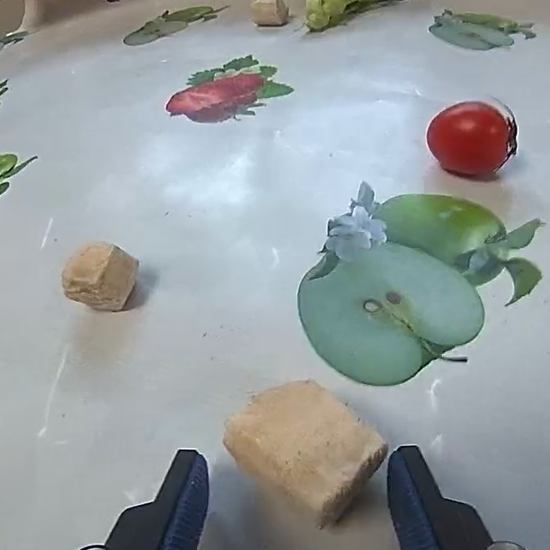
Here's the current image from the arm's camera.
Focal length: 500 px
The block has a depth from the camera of 108mm.
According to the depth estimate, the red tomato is 179mm from the camera.
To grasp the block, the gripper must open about 33mm.
